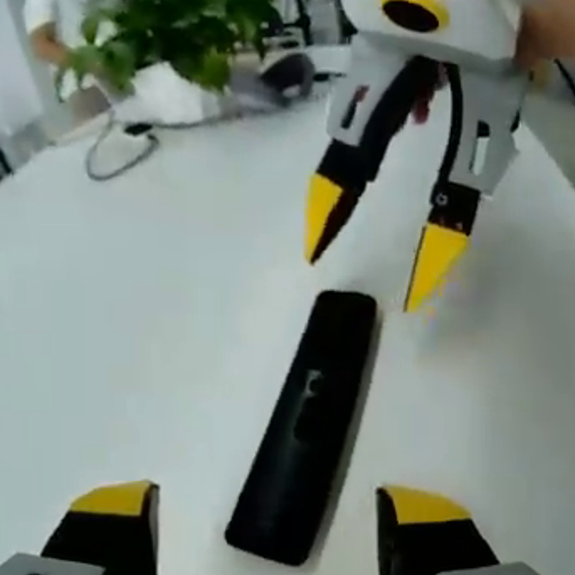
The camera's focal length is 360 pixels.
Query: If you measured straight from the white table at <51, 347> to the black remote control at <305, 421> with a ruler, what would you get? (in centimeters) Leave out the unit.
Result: 22.2
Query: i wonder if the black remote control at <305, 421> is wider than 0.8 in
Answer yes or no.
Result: yes
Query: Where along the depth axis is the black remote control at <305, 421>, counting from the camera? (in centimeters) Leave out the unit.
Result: 17.4
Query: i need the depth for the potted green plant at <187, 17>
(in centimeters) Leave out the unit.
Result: 36.7
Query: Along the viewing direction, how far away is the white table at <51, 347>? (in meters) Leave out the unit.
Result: 0.259
